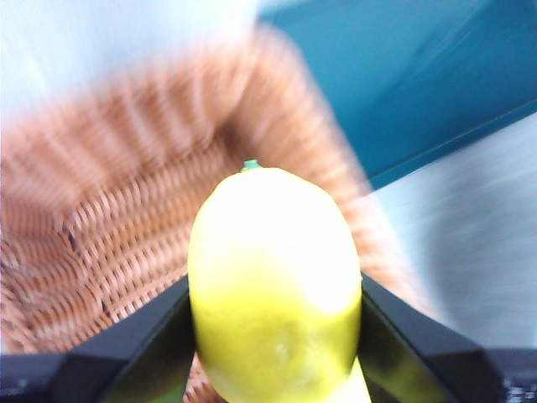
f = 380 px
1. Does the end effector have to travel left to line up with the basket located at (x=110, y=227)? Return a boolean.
True
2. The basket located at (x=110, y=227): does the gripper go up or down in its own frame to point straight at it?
Go down.
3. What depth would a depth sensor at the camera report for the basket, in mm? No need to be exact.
That's 249 mm.
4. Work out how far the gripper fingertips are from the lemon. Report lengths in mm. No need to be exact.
My estimate: 47 mm.
